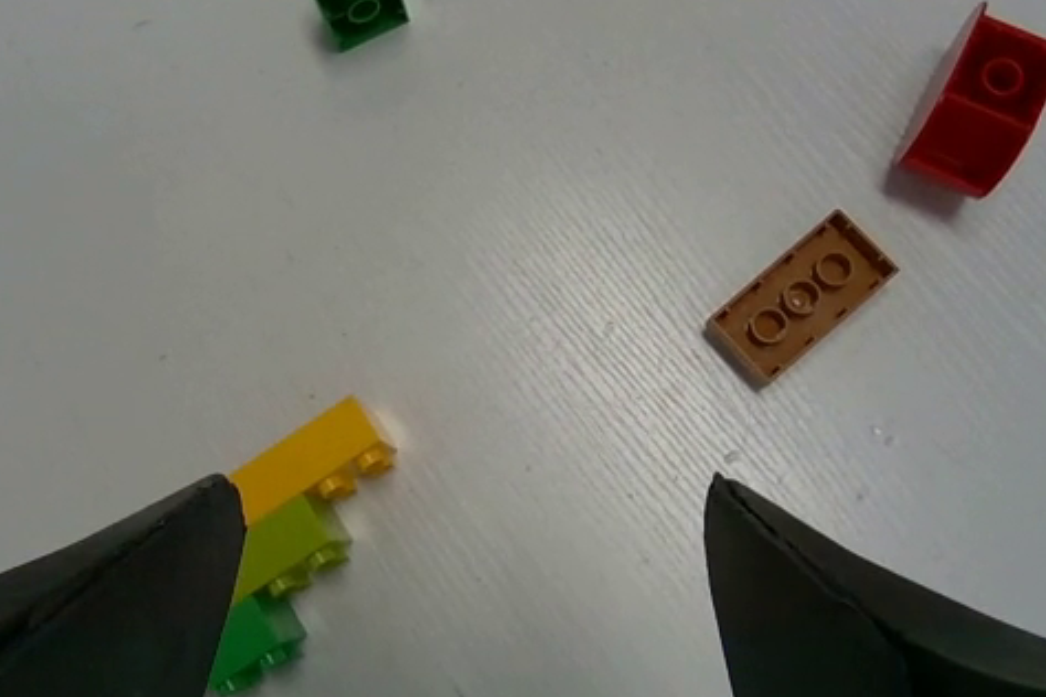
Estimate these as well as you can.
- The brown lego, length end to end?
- 6.5 cm
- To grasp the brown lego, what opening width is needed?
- 3.1 cm
